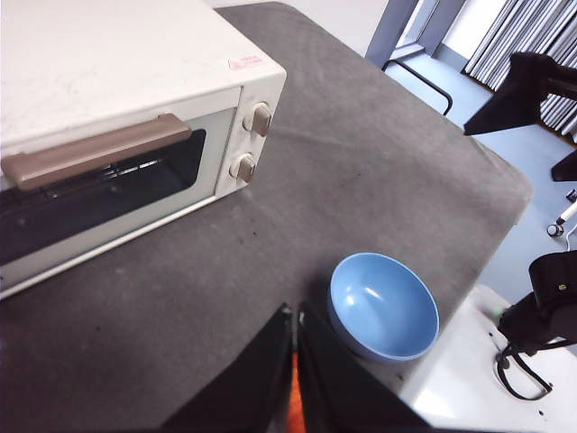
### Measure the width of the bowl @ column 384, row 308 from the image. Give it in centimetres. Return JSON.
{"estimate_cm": 13.5}

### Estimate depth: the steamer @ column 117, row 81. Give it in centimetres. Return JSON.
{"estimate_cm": 33.5}

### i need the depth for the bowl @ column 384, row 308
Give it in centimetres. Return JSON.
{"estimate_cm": 52.3}

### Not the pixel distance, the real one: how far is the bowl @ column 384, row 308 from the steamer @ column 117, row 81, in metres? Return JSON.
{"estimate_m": 0.391}

